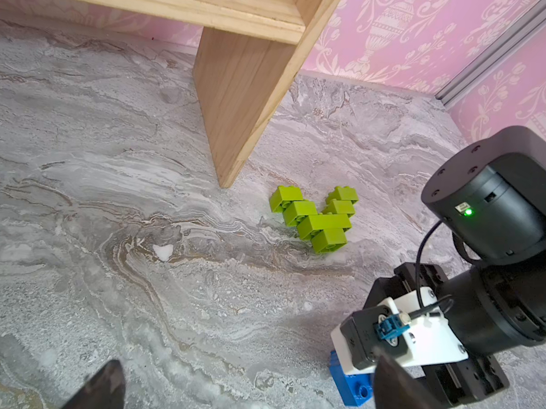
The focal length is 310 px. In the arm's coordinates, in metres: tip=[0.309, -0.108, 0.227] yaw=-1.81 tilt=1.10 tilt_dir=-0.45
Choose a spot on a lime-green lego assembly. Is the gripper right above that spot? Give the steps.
Lime-green lego assembly: at (324, 227)
Where the gripper would land: (153, 398)
Offset right in the image ≈ 0.177 m
Offset up in the image ≈ 0.175 m
Image right, in the arm's axes = (cos(yaw), sin(yaw)) = (cos(-1.81), sin(-1.81)) = (-0.237, -0.972)
Image up, in the arm's axes = (-sin(yaw), cos(yaw)) = (0.972, -0.237)
Move = offset right × image right + offset up × image up = 0.177 × (-0.237, -0.972) + 0.175 × (0.972, -0.237) = (0.128, -0.214) m
Goal = tip + move = (0.309, -0.108) + (0.128, -0.214) = (0.437, -0.322) m
Distance to move = √(0.128² + (-0.214)²) = 0.249 m
Lined up (within 0.02 m)? 0.249 ≥ 0.02, so no
